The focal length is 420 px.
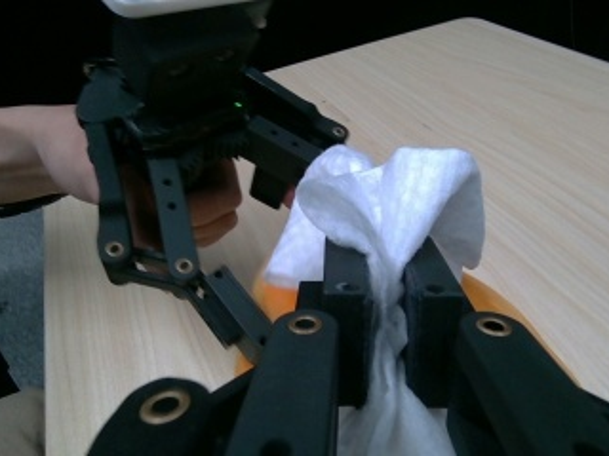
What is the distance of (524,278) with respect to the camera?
0.822ft

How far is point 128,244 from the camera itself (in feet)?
0.47

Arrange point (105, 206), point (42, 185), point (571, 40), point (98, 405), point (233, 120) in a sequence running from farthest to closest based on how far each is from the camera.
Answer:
1. point (571, 40)
2. point (42, 185)
3. point (98, 405)
4. point (233, 120)
5. point (105, 206)

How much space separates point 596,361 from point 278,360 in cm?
22.0

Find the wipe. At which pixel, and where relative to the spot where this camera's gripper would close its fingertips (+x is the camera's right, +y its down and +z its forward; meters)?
(406,204), offset (0.006, -0.012, -0.021)

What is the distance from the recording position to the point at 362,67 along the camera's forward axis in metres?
0.52

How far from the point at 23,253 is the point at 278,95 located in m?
1.50

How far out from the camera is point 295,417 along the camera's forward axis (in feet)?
0.16

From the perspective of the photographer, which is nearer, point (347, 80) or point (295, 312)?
point (295, 312)

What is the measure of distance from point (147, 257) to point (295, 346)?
10.1 cm

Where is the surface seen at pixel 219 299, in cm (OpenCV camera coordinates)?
(-2.8, 2.4, 14.0)

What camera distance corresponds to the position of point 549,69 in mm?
457

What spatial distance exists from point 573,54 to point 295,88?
34.2 cm

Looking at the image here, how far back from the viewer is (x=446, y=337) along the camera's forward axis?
7.4cm

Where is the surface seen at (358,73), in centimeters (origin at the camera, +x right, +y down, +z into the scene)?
(6.7, -19.1, 50.4)

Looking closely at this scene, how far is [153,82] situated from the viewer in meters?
0.15

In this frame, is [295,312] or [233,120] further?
[233,120]

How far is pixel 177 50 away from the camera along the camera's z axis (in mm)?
148
